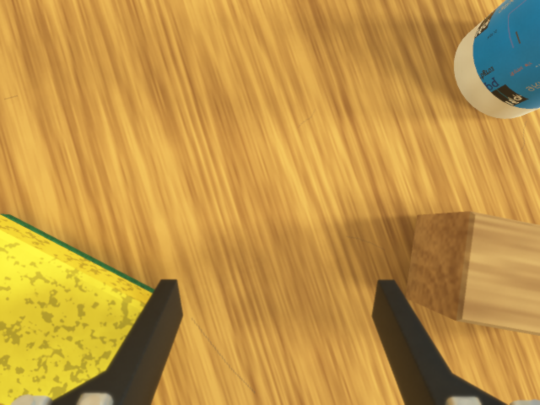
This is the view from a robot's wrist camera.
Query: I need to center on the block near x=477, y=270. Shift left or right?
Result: right
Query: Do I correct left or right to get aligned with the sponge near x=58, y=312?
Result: left
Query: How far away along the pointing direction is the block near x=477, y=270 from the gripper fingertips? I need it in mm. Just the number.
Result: 14
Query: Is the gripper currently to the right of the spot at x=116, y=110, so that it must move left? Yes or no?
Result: yes
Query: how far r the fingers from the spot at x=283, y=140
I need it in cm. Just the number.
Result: 8.6
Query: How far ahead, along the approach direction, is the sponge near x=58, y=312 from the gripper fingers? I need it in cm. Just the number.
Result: 0.5
